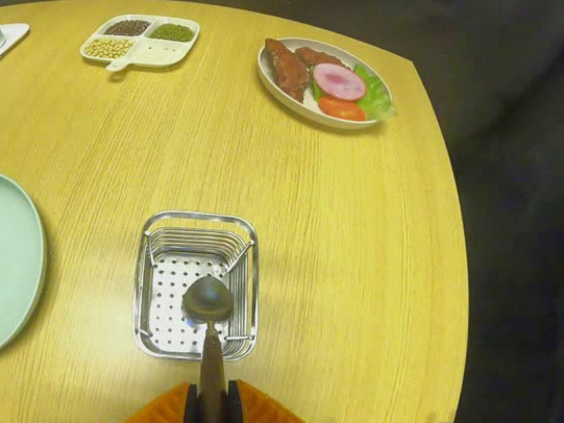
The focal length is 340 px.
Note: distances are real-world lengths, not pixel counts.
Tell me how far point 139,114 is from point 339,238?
0.274m

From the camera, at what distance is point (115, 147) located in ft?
1.081

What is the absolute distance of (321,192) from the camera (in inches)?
14.74

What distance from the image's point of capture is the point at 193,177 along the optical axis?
339 millimetres

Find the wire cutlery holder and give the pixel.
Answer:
(169, 299)

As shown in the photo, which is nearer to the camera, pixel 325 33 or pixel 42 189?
pixel 42 189

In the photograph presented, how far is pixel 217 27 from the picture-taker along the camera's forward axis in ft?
1.601

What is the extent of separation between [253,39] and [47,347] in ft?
1.832

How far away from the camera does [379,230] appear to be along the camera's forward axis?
0.373m

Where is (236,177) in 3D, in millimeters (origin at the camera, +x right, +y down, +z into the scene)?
(-47, -41, 352)

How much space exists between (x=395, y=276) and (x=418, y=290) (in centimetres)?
3.6

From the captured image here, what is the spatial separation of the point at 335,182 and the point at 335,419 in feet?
0.929

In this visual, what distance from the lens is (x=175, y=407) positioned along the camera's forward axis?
4.01 inches

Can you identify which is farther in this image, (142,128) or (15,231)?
(142,128)

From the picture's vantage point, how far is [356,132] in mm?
441

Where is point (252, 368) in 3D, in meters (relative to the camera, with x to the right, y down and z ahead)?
(-0.020, 0.153, 0.264)

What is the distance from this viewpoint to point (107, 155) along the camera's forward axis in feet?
1.058

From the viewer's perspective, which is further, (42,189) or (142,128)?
(142,128)

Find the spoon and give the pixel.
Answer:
[210,314]
